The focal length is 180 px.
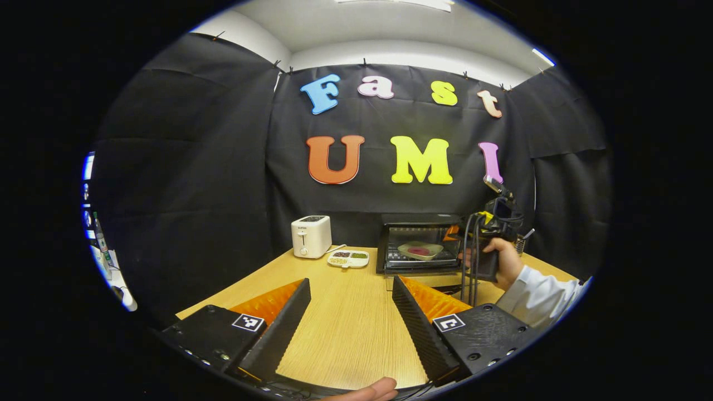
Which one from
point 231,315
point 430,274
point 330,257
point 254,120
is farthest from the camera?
point 254,120

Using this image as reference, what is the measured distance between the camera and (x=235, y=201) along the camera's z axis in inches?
27.85

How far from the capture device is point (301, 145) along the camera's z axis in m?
0.92

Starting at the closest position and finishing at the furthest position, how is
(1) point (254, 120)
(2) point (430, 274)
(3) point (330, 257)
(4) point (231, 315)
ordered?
(4) point (231, 315) → (2) point (430, 274) → (3) point (330, 257) → (1) point (254, 120)

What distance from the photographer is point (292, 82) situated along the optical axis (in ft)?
2.92

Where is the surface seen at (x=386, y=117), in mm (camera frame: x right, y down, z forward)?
(184, -555, 883)

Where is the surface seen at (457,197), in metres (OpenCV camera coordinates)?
(0.551, -0.043, 0.840)

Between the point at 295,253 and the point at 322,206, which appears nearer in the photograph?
the point at 295,253

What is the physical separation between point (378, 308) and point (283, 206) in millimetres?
809

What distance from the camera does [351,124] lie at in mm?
908

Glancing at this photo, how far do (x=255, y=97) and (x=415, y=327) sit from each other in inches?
45.12

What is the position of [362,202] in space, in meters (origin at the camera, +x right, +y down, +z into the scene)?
(0.042, -0.012, 0.903)

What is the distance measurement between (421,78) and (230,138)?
1.21 meters

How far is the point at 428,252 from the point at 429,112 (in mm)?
868

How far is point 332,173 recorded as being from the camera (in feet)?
3.00

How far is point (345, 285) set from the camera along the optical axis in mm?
466

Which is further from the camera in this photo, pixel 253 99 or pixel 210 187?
pixel 253 99

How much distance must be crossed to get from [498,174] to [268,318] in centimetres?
117.4

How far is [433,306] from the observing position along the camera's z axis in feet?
0.28

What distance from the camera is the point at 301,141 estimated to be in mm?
917

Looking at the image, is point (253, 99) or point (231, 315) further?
point (253, 99)

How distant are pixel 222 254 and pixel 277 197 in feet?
1.56

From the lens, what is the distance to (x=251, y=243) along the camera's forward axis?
796 mm
